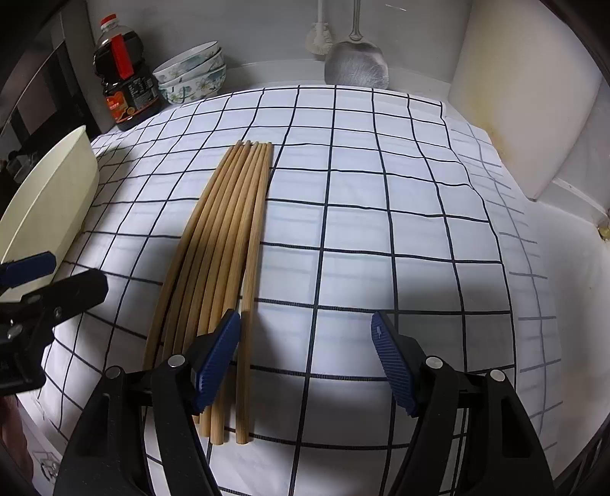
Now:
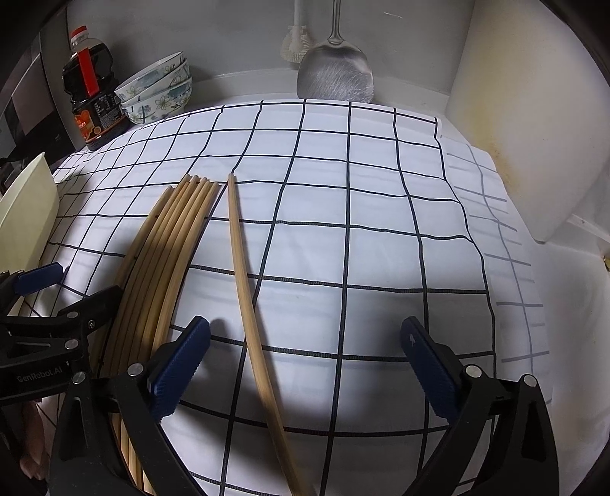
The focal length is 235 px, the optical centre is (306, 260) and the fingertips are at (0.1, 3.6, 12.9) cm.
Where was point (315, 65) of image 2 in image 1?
[339, 58]
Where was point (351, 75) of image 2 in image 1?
[369, 66]
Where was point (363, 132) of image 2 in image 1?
[385, 112]
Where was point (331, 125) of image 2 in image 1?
[359, 106]
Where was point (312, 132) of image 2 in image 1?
[345, 111]
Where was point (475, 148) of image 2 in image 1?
[474, 126]
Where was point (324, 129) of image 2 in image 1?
[354, 108]
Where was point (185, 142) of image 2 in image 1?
[234, 116]
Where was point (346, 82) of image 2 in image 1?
[365, 72]
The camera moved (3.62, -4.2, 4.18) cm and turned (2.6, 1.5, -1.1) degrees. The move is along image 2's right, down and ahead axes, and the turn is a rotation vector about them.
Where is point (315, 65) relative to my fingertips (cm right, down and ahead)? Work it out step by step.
Match in image 1: (339, 58)
Lens distortion: too large to triangulate
Depth by eye ≈ 19.5 cm
Right of the camera ≈ 1.1 cm
Down from the camera ≈ -21.7 cm
From the fingertips = (right, down, depth) - fingertips = (1.1, -21.7, 19.5) - (0.1, 3.6, 12.9) = (1.0, -25.3, 6.6) cm
Would closing now pinch that exact spot? no
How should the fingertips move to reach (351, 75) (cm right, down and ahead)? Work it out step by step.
Match in image 1: (369, 66)
Lens distortion: too large to triangulate
Depth by eye ≈ 20.2 cm
Right of the camera ≈ 5.2 cm
Down from the camera ≈ -21.0 cm
From the fingertips = (right, down, depth) - fingertips = (5.2, -21.0, 20.2) - (0.1, 3.6, 12.9) = (5.1, -24.6, 7.3) cm
Would closing now pinch that exact spot? no
